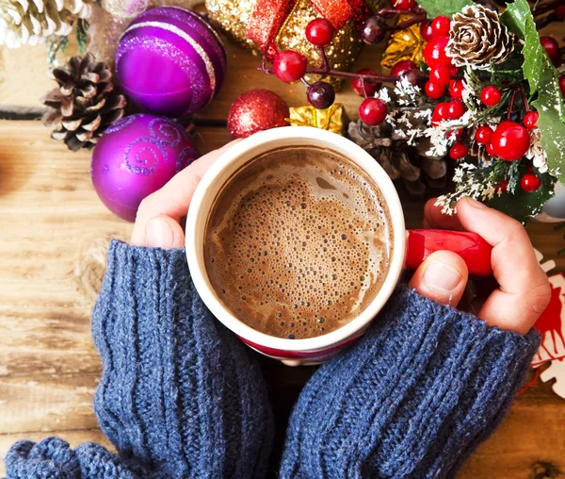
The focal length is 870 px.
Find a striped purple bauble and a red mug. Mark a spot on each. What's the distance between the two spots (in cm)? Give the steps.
Striped purple bauble: at (170, 61), depth ≈ 41.5 cm
Red mug: at (398, 262), depth ≈ 35.4 cm
Gap across the image ≈ 13.7 cm
Depth gap = 41.5 − 35.4 = 6.1 cm
Distance = √(gap across the image² + depth gap²) = √(13.7² + 6.1²) = 15.0 cm
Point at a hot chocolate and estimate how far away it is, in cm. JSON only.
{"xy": [298, 241], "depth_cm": 38.8}
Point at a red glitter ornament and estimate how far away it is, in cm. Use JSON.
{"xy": [256, 113], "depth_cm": 42.3}
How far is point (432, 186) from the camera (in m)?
0.435
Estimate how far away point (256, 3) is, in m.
0.411
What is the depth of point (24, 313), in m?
0.450
